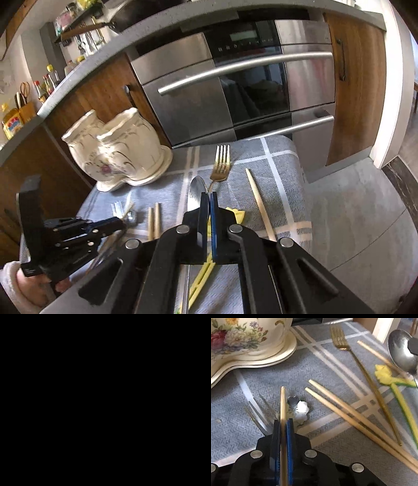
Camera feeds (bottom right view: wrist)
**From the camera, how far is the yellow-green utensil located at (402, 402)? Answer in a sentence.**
The yellow-green utensil located at (402, 402) has a depth from the camera of 17.5 cm.

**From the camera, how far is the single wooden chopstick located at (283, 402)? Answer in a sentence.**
The single wooden chopstick located at (283, 402) has a depth from the camera of 14.0 cm.

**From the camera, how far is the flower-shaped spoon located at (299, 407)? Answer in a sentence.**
The flower-shaped spoon located at (299, 407) has a depth from the camera of 13.8 cm.

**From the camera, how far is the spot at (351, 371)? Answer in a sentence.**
The spot at (351, 371) has a depth from the camera of 19.7 cm.

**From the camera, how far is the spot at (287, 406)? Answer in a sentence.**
The spot at (287, 406) has a depth from the camera of 14.6 cm.

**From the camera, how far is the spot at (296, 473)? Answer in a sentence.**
The spot at (296, 473) has a depth from the camera of 7.0 cm.

